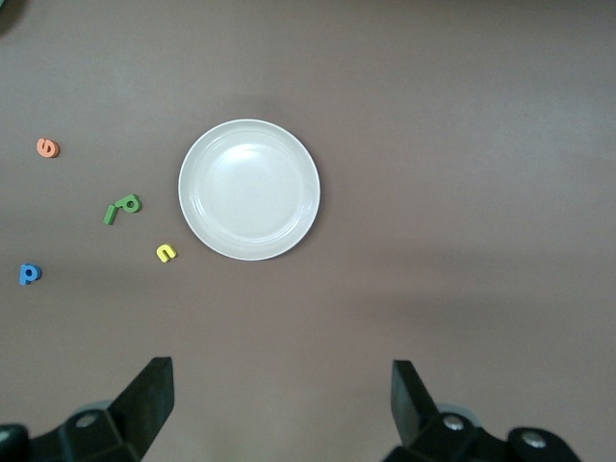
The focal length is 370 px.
How far left/right must the TCP travel to sit in line with the beige plate at x=248, y=190? -> 7.5 centimetres left
How much should the hand move up or down, in its own frame, to line up with the beige plate at x=248, y=190? -> 7.7 centimetres up
Report the distance the beige plate at x=248, y=190 lies ahead of the fingertips along the gripper's heading. -> 39.0 centimetres
